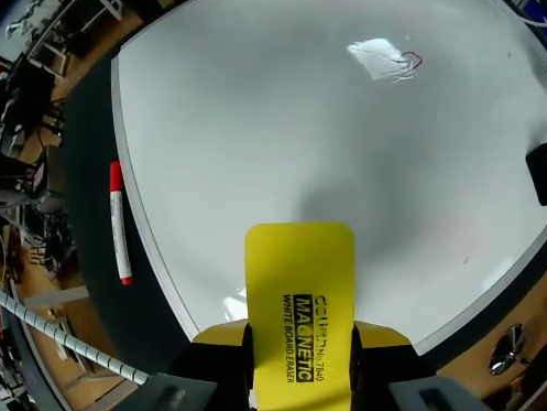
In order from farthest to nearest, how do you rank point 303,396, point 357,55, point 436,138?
point 357,55, point 436,138, point 303,396

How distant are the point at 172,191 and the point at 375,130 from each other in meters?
0.202

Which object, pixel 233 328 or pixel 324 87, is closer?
pixel 233 328

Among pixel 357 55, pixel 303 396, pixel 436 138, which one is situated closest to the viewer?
pixel 303 396

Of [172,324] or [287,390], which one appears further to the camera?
[172,324]

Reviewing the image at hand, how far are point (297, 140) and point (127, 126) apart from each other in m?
0.218

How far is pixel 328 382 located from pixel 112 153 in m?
0.320

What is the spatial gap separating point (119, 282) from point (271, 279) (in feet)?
0.792

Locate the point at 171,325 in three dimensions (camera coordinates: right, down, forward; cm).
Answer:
(-11.4, 12.4, 20.7)

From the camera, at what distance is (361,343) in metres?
0.071

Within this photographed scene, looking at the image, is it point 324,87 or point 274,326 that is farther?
point 324,87

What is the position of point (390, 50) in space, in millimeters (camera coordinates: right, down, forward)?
(124, -181, 195)

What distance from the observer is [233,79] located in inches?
8.65

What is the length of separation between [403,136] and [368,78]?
7.0 centimetres

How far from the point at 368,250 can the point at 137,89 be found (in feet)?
1.111

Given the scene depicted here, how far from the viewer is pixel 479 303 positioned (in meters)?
0.152

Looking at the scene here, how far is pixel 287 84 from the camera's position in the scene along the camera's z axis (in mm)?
208

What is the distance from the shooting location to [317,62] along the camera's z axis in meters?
0.207

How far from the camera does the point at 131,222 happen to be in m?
0.228

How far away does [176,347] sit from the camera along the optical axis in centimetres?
20.5

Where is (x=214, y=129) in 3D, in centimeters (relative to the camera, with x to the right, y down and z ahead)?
(-6.0, -7.5, 21.6)

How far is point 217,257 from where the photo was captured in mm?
201

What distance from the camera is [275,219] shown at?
196mm
